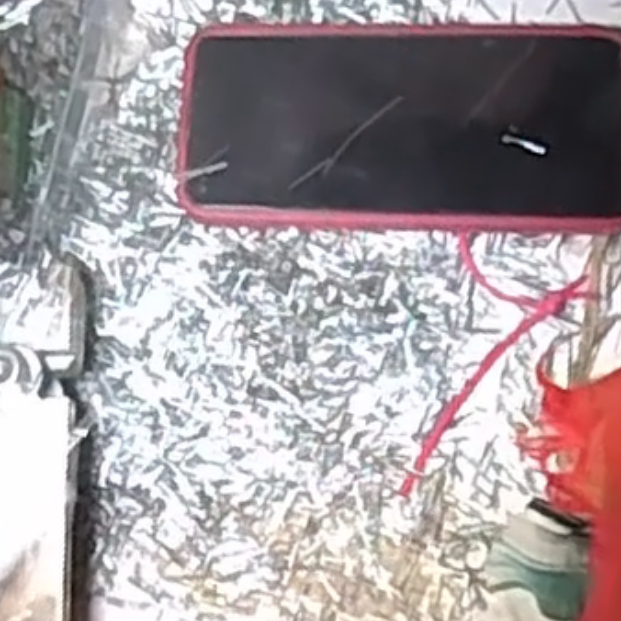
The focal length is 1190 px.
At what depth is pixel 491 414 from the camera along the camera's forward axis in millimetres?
411

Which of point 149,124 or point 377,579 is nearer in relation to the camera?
point 377,579

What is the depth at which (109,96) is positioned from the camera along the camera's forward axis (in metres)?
0.44

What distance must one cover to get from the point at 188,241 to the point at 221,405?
2.34 inches

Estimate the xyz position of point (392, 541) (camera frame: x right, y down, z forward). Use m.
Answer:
(0.027, 0.076, 0.401)

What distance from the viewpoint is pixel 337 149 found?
1.383 ft

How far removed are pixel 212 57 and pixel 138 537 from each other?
0.17 m

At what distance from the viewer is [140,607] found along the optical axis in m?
0.39

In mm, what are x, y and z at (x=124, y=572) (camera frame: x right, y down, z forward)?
(-62, 87, 396)

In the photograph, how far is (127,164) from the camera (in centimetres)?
42.8

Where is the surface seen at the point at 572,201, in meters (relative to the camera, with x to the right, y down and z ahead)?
(0.090, -0.038, 0.416)

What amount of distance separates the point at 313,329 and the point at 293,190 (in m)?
0.05

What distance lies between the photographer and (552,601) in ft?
1.08

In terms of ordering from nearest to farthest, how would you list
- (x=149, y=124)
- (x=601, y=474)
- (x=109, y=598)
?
(x=601, y=474)
(x=109, y=598)
(x=149, y=124)

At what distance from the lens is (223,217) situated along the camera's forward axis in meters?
0.42

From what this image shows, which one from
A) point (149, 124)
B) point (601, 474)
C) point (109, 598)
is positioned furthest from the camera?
point (149, 124)

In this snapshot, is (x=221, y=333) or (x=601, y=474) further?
(x=221, y=333)

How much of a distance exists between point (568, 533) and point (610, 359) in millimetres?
103

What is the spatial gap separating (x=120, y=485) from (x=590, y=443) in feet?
0.52

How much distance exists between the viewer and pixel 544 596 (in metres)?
0.33

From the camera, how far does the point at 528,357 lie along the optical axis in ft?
1.37

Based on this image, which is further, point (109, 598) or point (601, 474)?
point (109, 598)

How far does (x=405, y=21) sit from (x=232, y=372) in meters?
0.15
